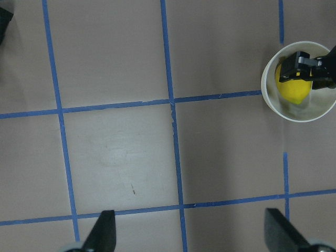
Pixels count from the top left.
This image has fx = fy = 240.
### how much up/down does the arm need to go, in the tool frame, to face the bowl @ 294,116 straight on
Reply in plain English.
The up/down offset of the bowl @ 294,116 from the tool axis, in the tool frame, is 4.2 cm up.

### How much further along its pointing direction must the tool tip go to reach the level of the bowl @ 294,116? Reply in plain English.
The approach depth from the fingertips to the bowl @ 294,116 is about 33.5 cm.

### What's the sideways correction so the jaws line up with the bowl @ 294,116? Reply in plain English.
The side-to-side move that centers the gripper on the bowl @ 294,116 is 23.4 cm to the right.

